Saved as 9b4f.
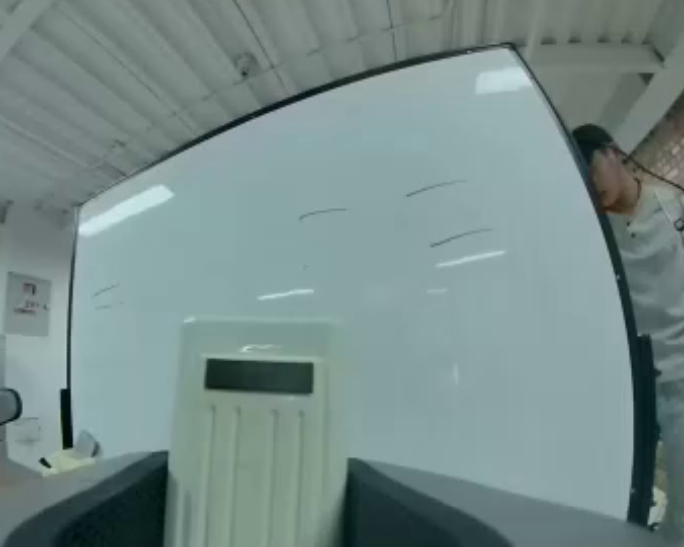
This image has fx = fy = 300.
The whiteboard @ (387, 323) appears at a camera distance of 45.9 cm.
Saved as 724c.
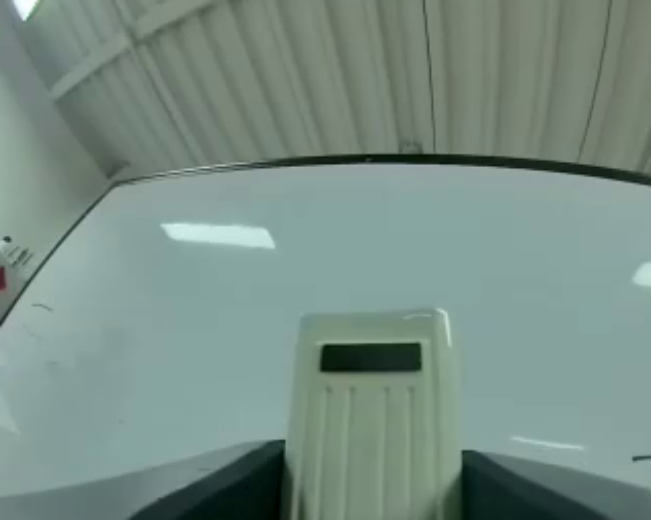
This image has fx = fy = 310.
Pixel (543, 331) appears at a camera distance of 16.7 cm.
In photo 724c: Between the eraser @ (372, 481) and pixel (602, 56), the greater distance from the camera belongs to pixel (602, 56).
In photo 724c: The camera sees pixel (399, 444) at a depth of 7.3 cm.
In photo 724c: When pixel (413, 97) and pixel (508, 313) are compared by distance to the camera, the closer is pixel (508, 313).
